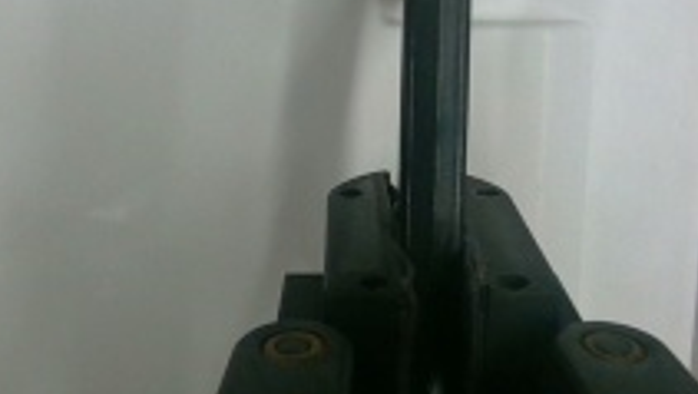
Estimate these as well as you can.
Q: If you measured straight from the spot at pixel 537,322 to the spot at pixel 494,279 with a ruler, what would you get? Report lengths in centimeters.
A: 0.7 centimeters
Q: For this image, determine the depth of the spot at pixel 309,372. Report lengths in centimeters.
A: 7.1 centimeters
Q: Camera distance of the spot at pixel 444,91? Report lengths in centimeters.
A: 8.8 centimeters
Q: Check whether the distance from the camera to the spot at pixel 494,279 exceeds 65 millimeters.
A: yes
